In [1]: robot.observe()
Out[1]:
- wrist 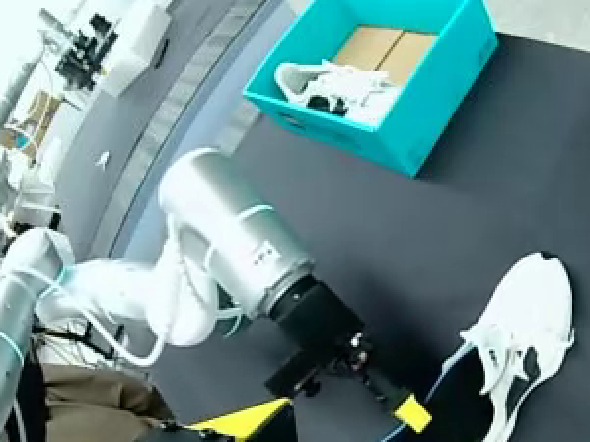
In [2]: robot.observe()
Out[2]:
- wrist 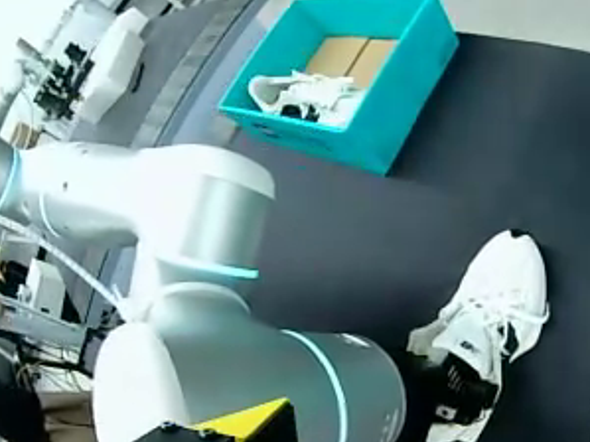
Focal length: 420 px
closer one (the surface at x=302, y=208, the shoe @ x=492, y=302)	shoe @ x=492, y=302
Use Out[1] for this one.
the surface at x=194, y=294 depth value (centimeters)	45
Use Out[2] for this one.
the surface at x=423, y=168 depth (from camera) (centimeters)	63
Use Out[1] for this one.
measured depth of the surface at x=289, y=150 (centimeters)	85
